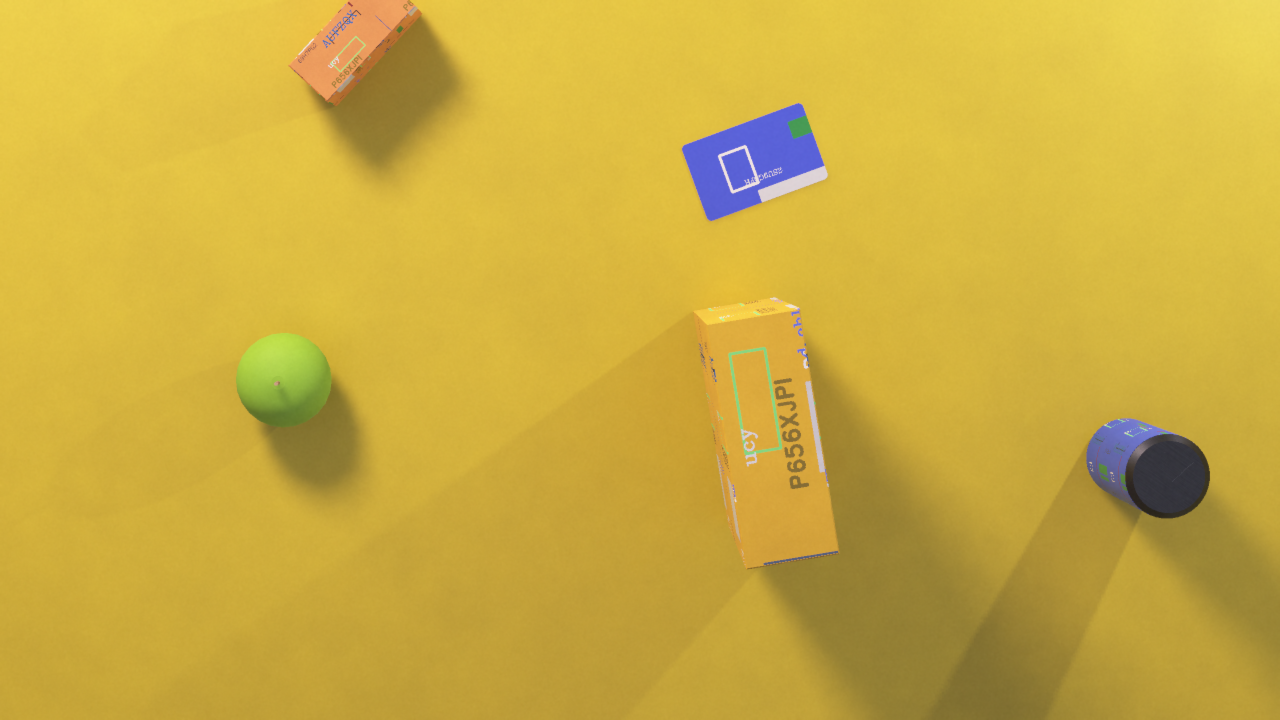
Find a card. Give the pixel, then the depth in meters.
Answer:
(754, 162), 1.654 meters

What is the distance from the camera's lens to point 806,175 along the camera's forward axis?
1655mm

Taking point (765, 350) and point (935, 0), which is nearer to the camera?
point (765, 350)

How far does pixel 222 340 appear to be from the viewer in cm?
165.6

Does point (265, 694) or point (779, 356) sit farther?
point (265, 694)

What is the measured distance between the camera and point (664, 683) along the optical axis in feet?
5.488

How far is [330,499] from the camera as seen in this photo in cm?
166.3

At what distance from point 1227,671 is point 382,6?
2.364ft

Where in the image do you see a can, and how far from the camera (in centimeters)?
(1148, 467), 153.4 centimeters

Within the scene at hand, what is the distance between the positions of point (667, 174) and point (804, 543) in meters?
0.320

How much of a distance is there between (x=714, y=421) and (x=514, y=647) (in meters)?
0.220

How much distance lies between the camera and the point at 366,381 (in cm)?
165.9

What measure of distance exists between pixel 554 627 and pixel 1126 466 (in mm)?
401

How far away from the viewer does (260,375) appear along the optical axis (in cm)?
160.2

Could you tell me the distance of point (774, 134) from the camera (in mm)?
1653

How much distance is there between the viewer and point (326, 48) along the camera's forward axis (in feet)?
5.219

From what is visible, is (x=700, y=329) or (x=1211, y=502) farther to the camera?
(x=1211, y=502)

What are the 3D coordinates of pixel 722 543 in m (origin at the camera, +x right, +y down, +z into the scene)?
(0.056, 0.124, 1.668)

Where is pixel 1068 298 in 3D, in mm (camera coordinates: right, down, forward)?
(288, -41, 1662)
